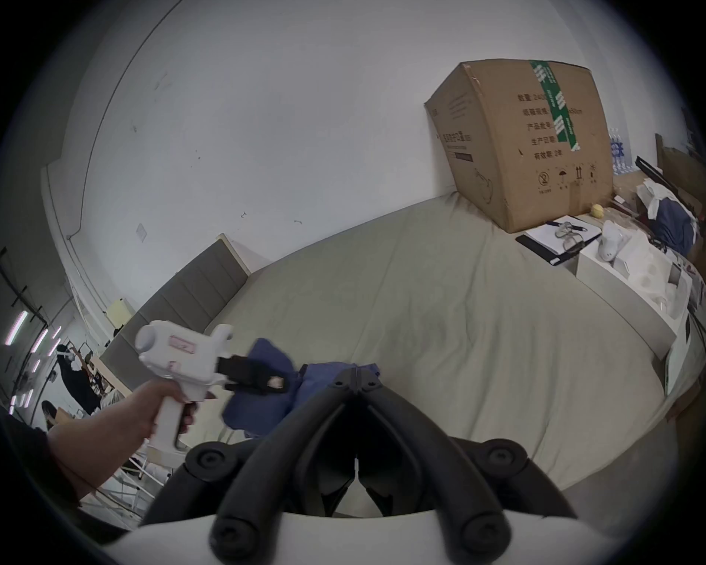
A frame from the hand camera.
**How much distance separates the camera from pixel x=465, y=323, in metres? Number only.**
0.359

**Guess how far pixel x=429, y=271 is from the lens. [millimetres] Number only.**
536

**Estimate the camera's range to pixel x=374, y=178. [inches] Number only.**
41.1

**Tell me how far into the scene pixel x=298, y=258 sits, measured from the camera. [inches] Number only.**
46.6

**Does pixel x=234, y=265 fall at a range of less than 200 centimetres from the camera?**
Yep.

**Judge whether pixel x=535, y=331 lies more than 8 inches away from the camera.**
Yep.

